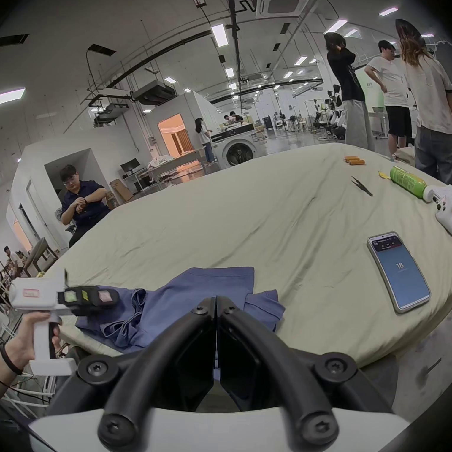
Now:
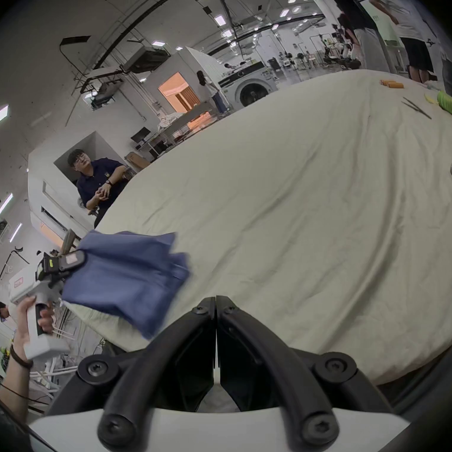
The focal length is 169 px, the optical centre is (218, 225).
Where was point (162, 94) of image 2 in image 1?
[160, 131]
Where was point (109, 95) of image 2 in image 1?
[112, 117]
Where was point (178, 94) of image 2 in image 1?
[174, 134]
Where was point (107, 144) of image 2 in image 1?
[97, 165]
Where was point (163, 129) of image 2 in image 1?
[153, 168]
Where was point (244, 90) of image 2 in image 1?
[232, 148]
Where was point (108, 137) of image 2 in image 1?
[100, 158]
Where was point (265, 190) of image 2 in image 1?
[216, 251]
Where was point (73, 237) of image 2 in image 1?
[45, 247]
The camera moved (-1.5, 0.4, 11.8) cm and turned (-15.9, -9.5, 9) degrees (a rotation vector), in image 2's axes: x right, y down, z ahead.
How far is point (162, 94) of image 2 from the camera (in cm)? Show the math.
Same point in image 1: (160, 131)
Lens distortion: too large to triangulate
Depth by eye ~ 527.4 cm
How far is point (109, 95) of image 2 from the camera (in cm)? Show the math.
Same point in image 1: (112, 117)
Lens distortion: too large to triangulate
Depth by eye ~ 421.3 cm
